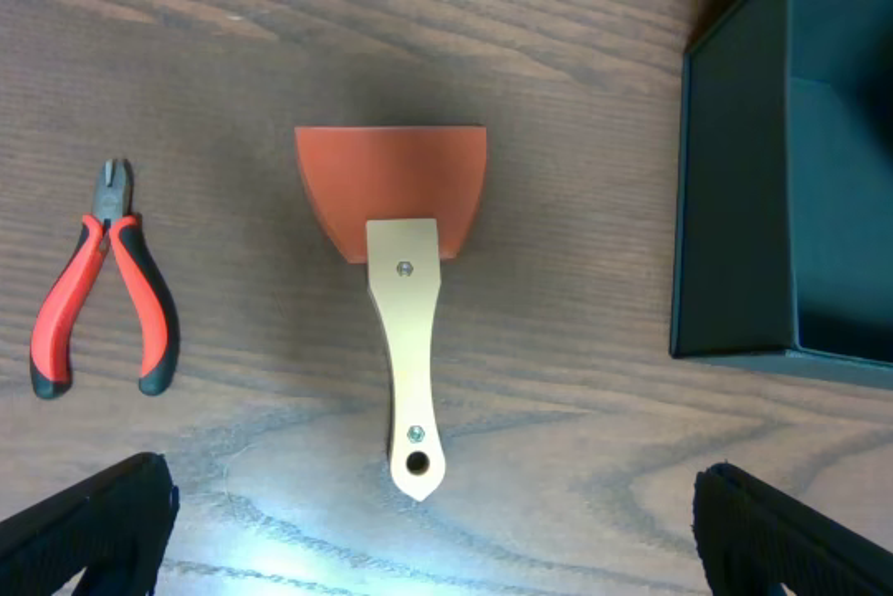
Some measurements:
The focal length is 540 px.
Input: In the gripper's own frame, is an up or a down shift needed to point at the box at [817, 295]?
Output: Down.
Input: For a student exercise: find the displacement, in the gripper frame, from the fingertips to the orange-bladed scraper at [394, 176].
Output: Left: 2.1 centimeters; up: 1.0 centimeters; forward: 19.4 centimeters.
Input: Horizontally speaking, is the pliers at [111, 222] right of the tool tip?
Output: No.
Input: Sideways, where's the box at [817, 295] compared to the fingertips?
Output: Right: 21.3 centimeters.
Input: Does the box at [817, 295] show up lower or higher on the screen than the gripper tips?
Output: Higher.
